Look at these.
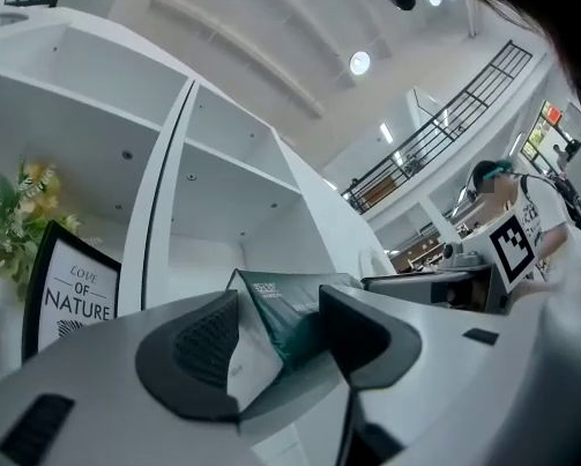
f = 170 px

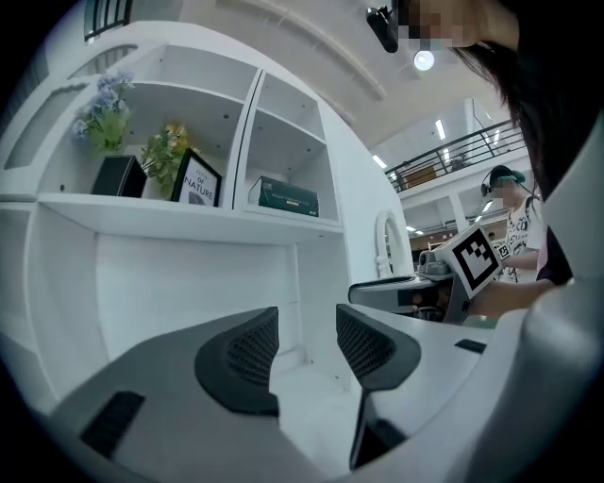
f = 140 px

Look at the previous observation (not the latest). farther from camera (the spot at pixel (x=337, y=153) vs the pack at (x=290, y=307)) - the spot at pixel (x=337, y=153)
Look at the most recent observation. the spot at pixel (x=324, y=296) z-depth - 0.4 metres
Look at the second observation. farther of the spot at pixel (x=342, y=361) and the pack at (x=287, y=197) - the spot at pixel (x=342, y=361)
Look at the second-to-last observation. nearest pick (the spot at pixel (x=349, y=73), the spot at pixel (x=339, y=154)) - the spot at pixel (x=349, y=73)
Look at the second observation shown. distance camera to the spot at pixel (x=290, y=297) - 0.5 metres
